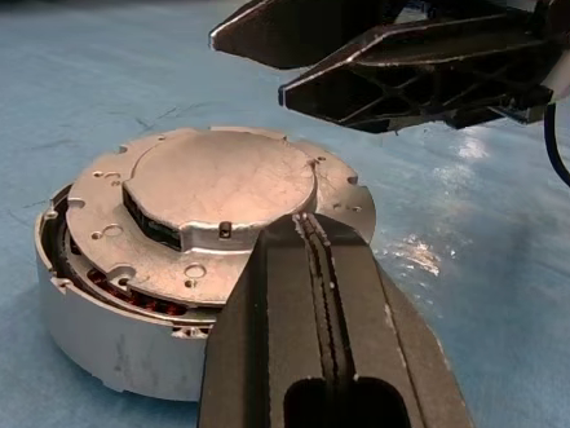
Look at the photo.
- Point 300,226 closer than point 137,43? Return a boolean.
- true
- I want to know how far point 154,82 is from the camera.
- 394 mm
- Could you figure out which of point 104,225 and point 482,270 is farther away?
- point 482,270
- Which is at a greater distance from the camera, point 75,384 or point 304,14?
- point 304,14
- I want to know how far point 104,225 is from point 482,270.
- 166 mm
